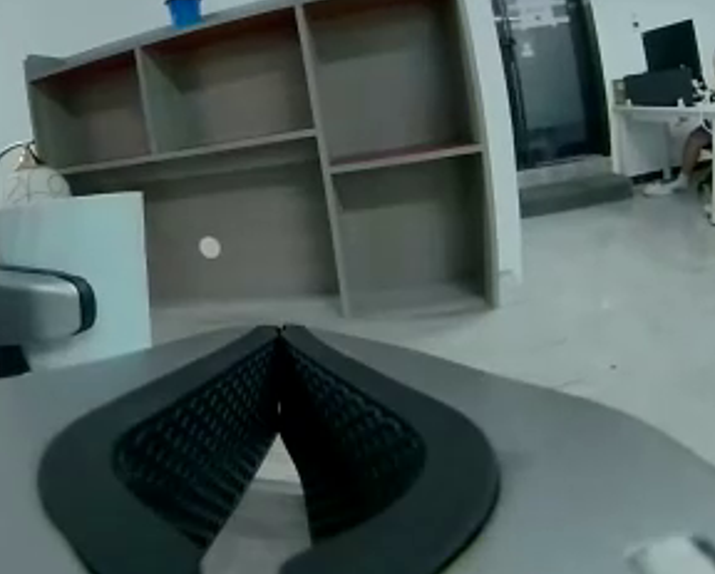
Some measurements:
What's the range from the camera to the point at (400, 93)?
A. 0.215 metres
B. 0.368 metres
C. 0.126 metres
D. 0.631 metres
D
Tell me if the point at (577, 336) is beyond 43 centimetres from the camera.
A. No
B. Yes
B
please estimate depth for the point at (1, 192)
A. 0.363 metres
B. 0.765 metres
B
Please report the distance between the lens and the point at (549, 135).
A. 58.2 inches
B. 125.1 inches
B
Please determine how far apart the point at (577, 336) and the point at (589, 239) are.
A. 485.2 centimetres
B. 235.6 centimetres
B
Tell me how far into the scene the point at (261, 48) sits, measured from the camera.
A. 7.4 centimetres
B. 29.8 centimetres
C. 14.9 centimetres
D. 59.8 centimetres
D
